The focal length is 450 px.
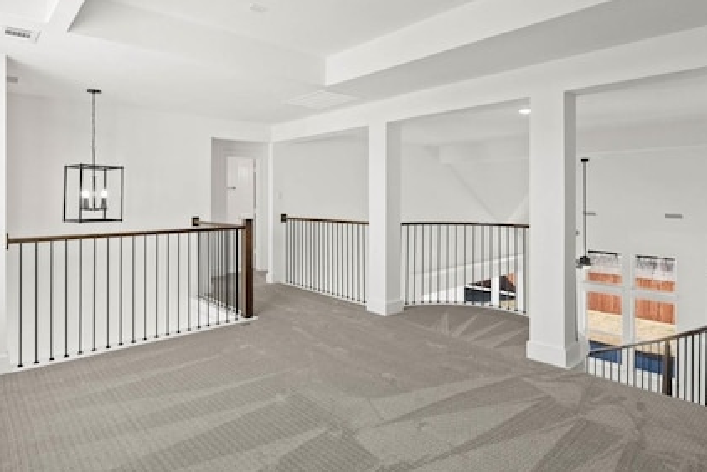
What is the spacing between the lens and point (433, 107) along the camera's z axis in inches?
182

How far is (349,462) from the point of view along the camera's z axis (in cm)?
251

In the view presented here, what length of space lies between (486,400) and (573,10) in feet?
8.55

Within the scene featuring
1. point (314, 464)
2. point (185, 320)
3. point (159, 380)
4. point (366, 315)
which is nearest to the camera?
point (314, 464)

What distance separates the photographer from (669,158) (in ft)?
25.0

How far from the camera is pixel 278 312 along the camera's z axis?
548cm

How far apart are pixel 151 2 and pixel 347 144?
5.82 metres

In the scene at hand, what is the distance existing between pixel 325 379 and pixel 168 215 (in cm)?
382

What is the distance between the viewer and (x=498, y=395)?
3341 millimetres

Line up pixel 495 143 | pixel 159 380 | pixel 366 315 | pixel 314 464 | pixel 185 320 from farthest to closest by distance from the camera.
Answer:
pixel 495 143 > pixel 185 320 > pixel 366 315 > pixel 159 380 > pixel 314 464

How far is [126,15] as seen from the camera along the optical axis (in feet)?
10.3

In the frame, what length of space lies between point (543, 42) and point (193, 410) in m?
3.54

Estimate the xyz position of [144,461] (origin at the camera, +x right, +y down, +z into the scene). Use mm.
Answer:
(-1128, 1198, 2511)

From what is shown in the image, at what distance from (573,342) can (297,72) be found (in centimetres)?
347

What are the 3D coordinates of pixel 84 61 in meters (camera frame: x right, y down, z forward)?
(-2.29, -1.49, 3.63)

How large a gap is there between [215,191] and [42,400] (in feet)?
15.0

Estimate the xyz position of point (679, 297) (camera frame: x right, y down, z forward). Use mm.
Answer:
(6592, 1192, 9420)

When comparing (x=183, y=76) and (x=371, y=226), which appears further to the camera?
(x=371, y=226)

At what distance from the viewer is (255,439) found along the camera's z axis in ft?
8.95

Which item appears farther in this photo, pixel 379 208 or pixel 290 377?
pixel 379 208

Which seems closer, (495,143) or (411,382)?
(411,382)

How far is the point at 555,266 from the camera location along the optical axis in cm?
383

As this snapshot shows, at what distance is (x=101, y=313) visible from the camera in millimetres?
5847
